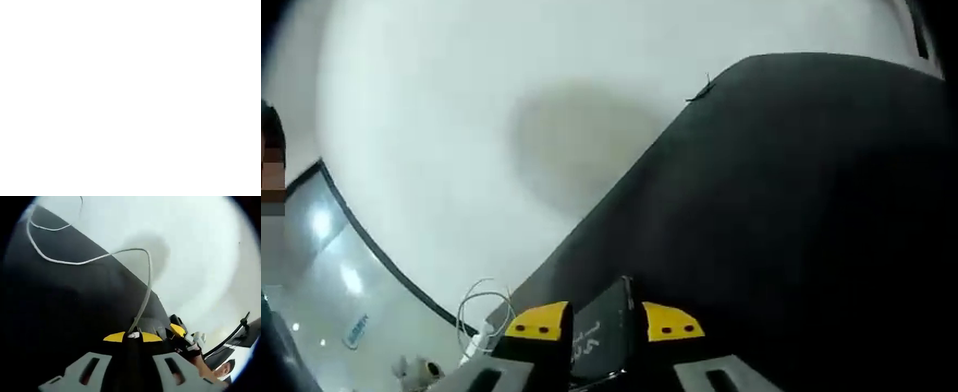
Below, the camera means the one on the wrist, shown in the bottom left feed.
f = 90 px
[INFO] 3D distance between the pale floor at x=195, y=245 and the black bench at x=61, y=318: 0.601 m
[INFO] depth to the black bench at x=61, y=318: 0.069 m
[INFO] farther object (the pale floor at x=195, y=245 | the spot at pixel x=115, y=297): the pale floor at x=195, y=245
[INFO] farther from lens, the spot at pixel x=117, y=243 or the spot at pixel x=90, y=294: the spot at pixel x=117, y=243
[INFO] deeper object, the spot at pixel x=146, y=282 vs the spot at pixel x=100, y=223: the spot at pixel x=146, y=282
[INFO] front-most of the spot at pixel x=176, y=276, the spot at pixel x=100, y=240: the spot at pixel x=100, y=240
